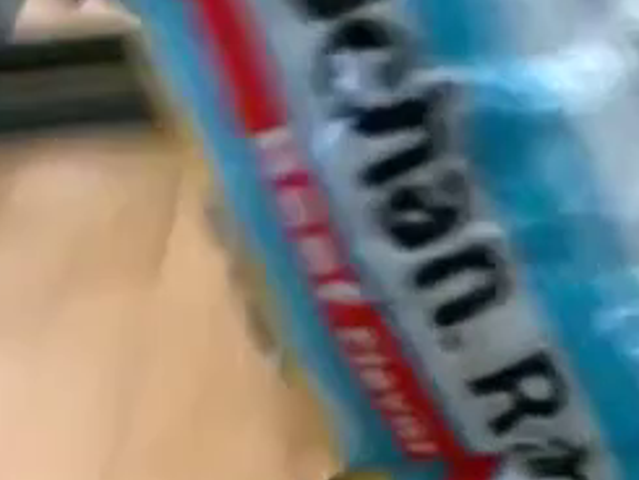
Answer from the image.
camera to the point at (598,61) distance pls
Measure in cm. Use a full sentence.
The distance from the camera to the point at (598,61) is 6.2 cm.
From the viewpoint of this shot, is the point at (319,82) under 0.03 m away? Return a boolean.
False
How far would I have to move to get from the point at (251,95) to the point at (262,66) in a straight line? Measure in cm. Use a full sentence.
Going straight from the point at (251,95) to the point at (262,66) covers 0.2 cm.
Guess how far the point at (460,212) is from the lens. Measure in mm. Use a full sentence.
The z-distance from the camera to the point at (460,212) is 62 mm.
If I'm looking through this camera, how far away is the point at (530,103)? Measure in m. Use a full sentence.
The range from the camera to the point at (530,103) is 0.060 m.
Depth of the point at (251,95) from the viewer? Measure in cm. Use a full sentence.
The z-distance from the camera to the point at (251,95) is 6.5 cm.
